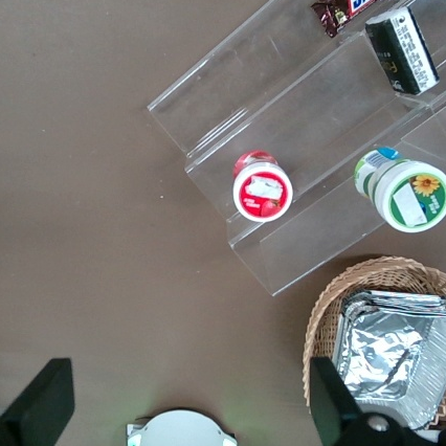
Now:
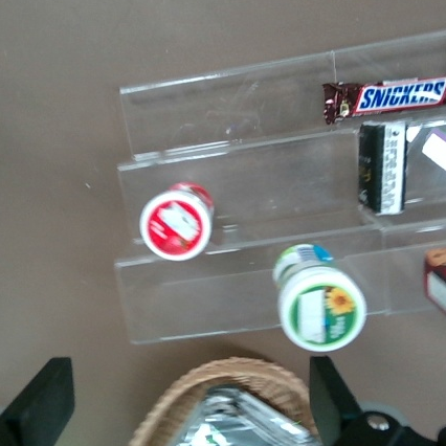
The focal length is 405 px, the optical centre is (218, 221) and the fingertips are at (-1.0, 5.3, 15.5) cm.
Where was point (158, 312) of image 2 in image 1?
[280, 264]
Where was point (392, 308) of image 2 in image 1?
out of view
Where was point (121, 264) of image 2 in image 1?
[233, 243]
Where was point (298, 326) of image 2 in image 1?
[402, 218]
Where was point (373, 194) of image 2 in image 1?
[406, 80]
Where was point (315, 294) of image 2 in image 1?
[404, 189]
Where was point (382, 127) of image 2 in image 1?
[388, 21]
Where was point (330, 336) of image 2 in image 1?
[432, 213]
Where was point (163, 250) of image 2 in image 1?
[263, 216]
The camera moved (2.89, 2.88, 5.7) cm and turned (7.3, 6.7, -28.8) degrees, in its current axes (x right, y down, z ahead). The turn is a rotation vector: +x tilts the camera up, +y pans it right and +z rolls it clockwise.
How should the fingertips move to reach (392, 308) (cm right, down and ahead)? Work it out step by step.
Same point in image 1: out of view, so can't triangulate
Estimated depth ≈ 35.0 cm
Right of the camera = (x - centre x) * depth / focal length = (392 - 218) * 35.0 / 405 = 15.0 cm
Down from the camera = (y - centre y) * depth / focal length = (308 - 221) * 35.0 / 405 = 7.5 cm
Offset = (right, down, depth) - fingertips = (15.0, 7.5, 35.0) - (-1.0, 5.3, 15.5) = (16.0, 2.2, 19.5) cm
Between the fingers? no
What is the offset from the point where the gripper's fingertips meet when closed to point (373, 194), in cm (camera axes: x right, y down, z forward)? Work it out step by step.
Same point in image 1: (406, 80)
Lens distortion: small
With the camera's turn undone = (406, 80) rotated by (-7.3, -6.7, 28.8) degrees = (378, 227)
Parallax in y = 227 - 194 = 33 px
Pixels from centre = 227 - 221 = 6 px
Depth = (focal length * move down - pixels from centre * move ahead) / parallax = (405 * 2.88 - 6 * 5.7) / 33 = (1166.4 - 34.2) / 33 = 1132.2 / 33 = 34.3 cm
Right of the camera = (x - centre x) * depth / focal length = (373 - 218) * 34.3 / 405 = 13.1 cm
Down from the camera = (y - centre y) * depth / focal length = (194 - 221) * 34.3 / 405 = -2.3 cm
Offset = (right, down, depth) - fingertips = (13.1, -2.3, 34.3) - (-1.0, 5.3, 15.5) = (14.1, -7.6, 18.8) cm
Between the fingers? no
